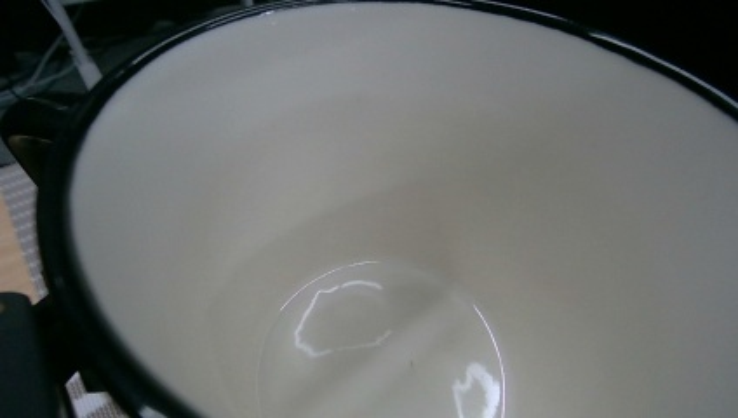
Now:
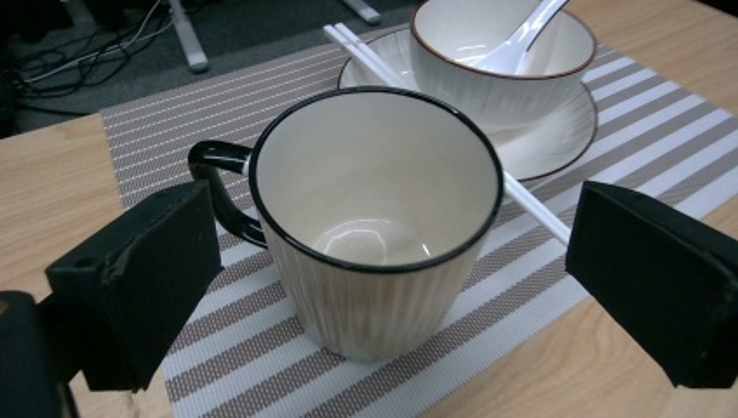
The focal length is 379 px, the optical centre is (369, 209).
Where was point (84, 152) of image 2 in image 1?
out of view
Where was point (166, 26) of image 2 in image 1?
[67, 69]
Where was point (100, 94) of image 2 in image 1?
out of view
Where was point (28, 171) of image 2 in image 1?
out of view
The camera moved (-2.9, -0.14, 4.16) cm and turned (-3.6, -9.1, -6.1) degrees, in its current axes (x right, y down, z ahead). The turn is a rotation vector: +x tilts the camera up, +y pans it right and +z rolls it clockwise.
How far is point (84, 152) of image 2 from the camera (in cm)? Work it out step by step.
Same point in image 1: out of view, so can't triangulate
Depth by eye ≈ 27.5 cm
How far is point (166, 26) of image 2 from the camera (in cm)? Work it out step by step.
Same point in image 1: (67, 69)
Lens distortion: small
Corrected for the turn = (67, 69) rotated by (3.6, 9.1, 6.1) degrees = (165, 31)
Disparity in y = 31 - 26 = 5 px, too small to triangulate
Depth by eye ≈ 145.3 cm
